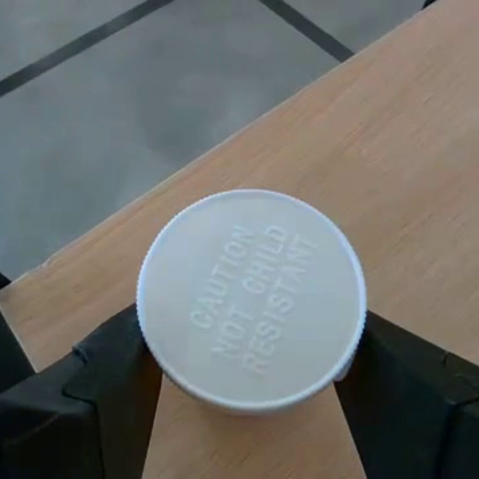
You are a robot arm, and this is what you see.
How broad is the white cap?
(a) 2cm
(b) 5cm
(b)

